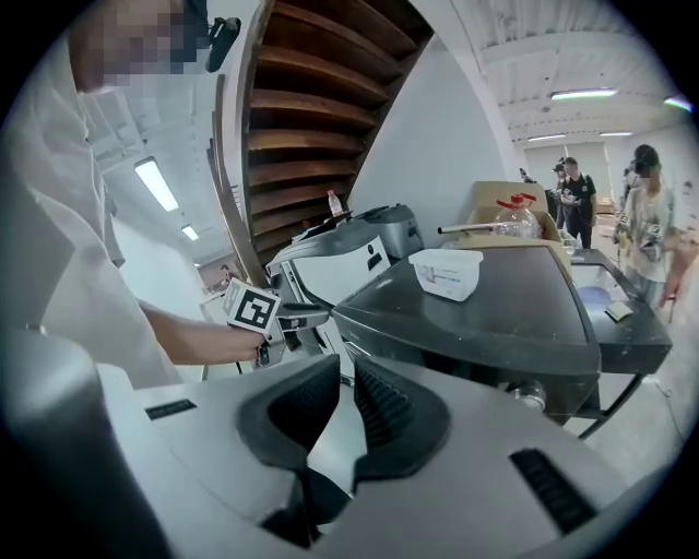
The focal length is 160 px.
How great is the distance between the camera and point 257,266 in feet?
4.973

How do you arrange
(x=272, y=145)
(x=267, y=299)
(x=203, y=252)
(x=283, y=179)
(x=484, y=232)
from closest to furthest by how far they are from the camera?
(x=267, y=299), (x=484, y=232), (x=272, y=145), (x=283, y=179), (x=203, y=252)

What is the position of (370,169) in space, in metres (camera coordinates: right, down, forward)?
(0.216, -1.119, 1.584)

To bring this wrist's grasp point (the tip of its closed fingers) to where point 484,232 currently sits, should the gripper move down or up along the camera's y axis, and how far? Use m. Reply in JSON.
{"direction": "up", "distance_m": 0.293}

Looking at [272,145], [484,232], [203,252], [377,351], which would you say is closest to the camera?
[377,351]

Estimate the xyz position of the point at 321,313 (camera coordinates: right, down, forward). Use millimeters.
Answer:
(-58, 79, 327)

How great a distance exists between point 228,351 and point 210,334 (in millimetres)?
41

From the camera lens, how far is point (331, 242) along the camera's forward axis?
2.339 ft

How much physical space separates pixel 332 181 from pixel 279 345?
1.936m

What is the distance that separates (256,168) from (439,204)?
5.118 ft

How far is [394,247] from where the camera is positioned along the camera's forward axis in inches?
49.04

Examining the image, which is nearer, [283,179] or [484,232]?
[484,232]

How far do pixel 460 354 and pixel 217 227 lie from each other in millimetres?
4987

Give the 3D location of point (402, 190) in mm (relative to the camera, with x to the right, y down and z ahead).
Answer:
(510, -829, 1484)

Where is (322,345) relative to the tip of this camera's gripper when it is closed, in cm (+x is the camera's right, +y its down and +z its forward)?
(-15.8, 36.8, 82.3)

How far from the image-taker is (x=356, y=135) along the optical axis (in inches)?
53.98

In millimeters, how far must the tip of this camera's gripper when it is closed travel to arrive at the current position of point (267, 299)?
187

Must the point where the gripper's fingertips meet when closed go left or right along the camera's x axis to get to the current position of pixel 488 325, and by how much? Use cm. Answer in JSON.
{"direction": "right", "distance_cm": 24.8}

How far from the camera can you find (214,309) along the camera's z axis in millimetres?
3208

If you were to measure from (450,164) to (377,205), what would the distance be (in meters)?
0.847

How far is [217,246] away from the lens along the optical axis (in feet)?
11.472

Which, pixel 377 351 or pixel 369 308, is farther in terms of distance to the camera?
pixel 369 308

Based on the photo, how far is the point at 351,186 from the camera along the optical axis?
1.855 metres

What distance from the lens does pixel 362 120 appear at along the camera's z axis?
112.2 cm

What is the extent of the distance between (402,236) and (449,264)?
0.986 meters

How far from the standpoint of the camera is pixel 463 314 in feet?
0.933

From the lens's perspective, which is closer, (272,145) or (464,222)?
(272,145)
